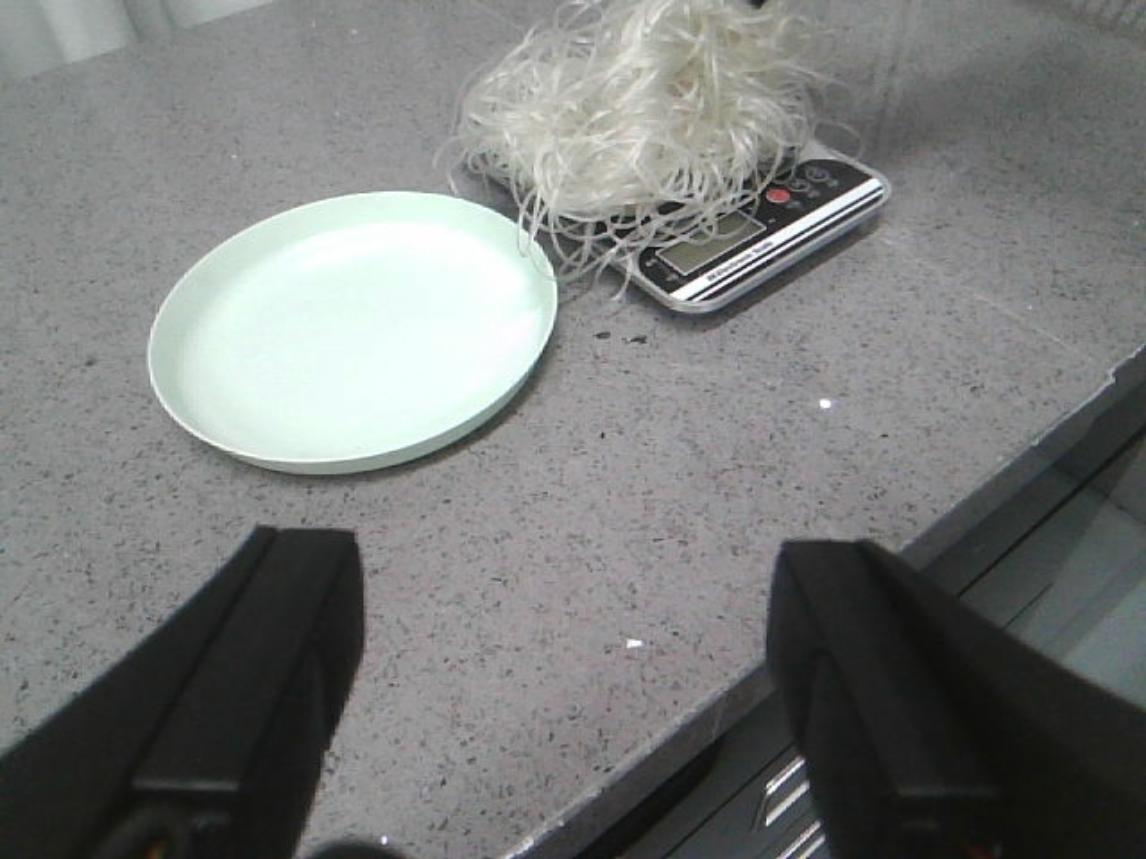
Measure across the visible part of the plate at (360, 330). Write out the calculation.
Physical size ≈ 17.9 cm
Opposite edges: (151, 373), (555, 293)
Size in pixels = sqrt((555 - 151)^2 + (373 - 293)^2) = 412 px
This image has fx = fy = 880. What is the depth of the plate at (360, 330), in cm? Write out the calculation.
Depth = focal length * physical size / size in pixels = 880 * 17.9 / 412 = 38.2 cm
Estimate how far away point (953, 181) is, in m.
0.48
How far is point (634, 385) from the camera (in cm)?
38.8
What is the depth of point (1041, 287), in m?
0.42
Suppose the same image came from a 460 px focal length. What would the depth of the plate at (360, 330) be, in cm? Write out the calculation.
Depth = focal length * physical size / size in pixels = 460 * 17.9 / 412 = 20.0 cm
